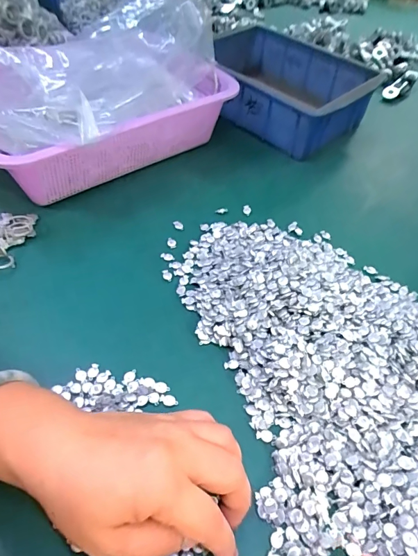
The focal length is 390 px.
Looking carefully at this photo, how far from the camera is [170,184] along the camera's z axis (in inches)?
18.85

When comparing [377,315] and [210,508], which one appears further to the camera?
[377,315]

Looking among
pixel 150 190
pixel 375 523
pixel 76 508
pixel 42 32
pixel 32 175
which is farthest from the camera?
pixel 42 32

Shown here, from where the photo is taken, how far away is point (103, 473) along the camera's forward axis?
0.20m

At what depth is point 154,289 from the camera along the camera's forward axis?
36.3 centimetres

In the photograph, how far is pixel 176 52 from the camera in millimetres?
433

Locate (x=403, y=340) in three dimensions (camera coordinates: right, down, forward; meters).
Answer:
(0.155, 0.050, 0.310)

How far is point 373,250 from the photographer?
0.42 meters

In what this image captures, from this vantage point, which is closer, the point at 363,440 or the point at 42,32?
the point at 363,440

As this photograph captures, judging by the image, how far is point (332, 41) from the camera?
0.68 meters

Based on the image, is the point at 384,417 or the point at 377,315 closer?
the point at 384,417

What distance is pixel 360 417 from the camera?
0.906 ft

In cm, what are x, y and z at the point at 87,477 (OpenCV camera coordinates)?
(-6.1, 10.1, 19.6)

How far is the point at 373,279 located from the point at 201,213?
194 millimetres

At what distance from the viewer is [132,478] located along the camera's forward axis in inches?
7.80

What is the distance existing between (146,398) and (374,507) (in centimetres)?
16.9

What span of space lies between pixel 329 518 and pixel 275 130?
0.43 m

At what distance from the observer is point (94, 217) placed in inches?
16.65

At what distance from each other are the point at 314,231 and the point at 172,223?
15.6cm

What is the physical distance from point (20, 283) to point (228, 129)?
1.104 feet

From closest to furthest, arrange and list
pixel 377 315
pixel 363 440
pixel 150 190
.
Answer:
pixel 363 440 → pixel 377 315 → pixel 150 190

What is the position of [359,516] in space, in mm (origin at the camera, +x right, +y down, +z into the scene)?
(96, 153, 250)

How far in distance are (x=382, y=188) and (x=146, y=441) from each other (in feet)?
1.39
